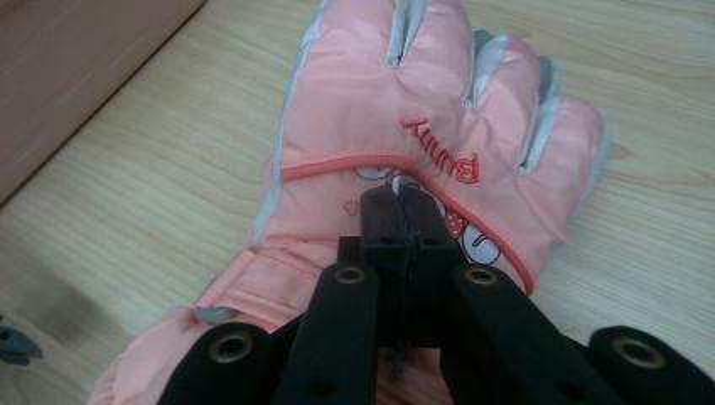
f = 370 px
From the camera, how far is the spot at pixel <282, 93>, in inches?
8.7in

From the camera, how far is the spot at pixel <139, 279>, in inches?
7.0in

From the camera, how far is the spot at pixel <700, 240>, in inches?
6.2in

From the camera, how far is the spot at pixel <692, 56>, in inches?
7.9in

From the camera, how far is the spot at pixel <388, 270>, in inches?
3.1in

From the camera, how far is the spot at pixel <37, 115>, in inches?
7.9in

